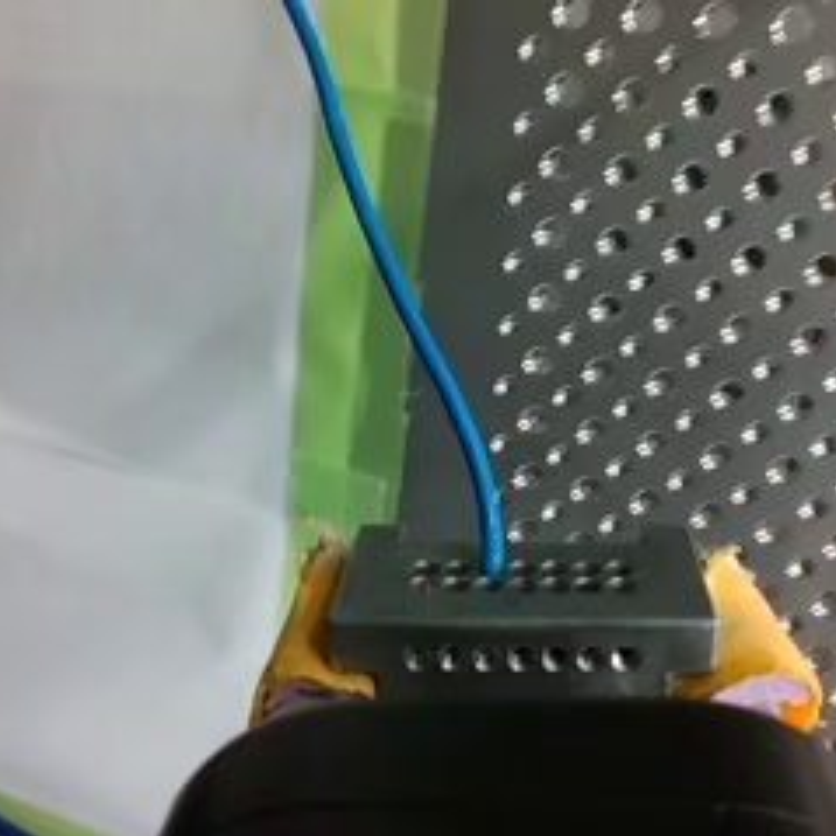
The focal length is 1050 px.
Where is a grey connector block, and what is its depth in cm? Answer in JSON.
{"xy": [589, 624], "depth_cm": 11.2}
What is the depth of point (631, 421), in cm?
32.7
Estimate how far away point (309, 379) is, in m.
0.366
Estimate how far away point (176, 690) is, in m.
0.447
